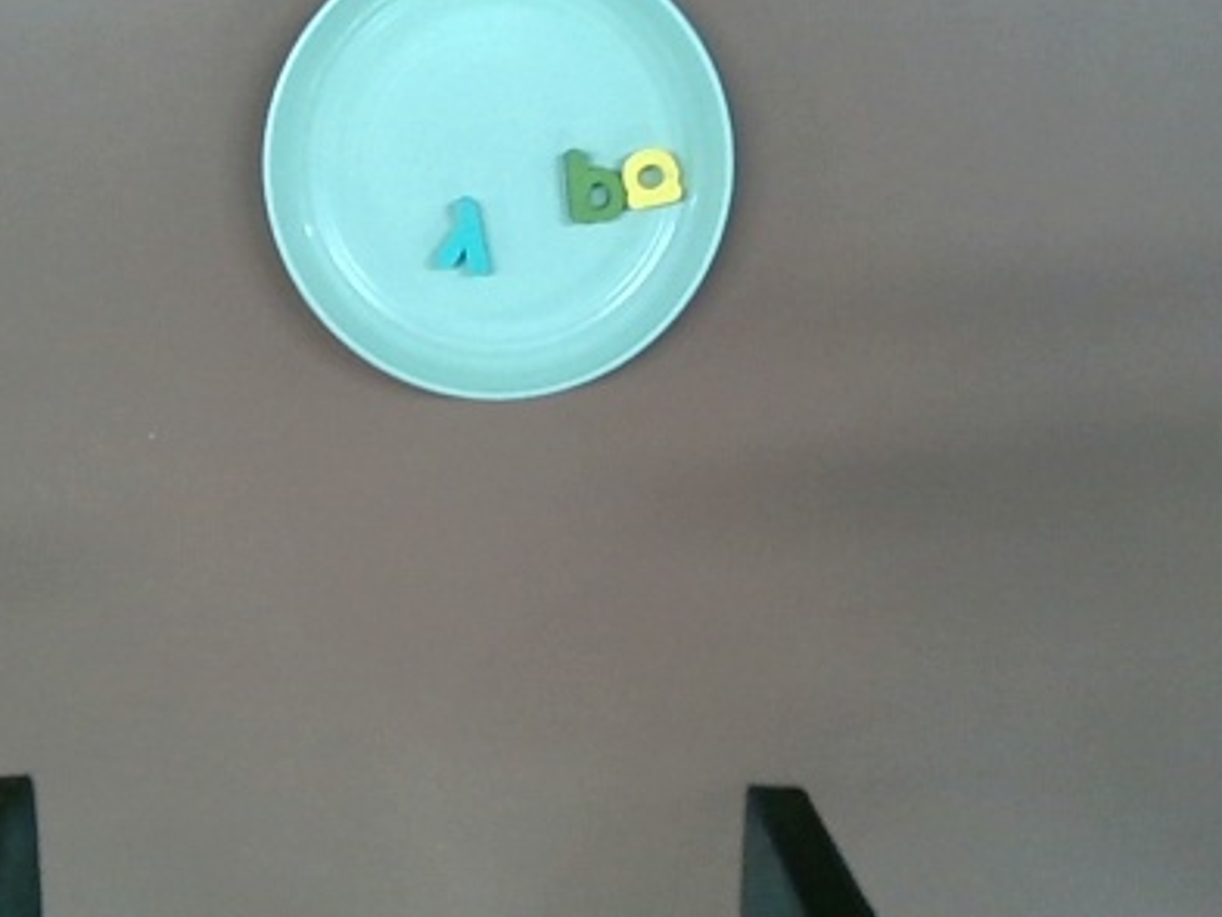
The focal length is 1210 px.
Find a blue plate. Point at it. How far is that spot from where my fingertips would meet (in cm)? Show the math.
Where the fingertips would meet: pixel (401, 812), depth ~ 16.4 cm
Blue plate: pixel (483, 57), depth ~ 51.4 cm
Forward = object depth - fingertip depth = 51.4 - 16.4 = 35.0 cm
Right of the fingertips ~ 1.2 cm
Down from the fingertips ~ -19.5 cm
Total distance = sqrt(forward**2 + right**2 + down**2) = sqrt(35.0**2 + 1.2**2 + (-19.5)**2) = 40.1 cm
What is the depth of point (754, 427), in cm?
56.1
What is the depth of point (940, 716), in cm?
60.0
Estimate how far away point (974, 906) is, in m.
0.629
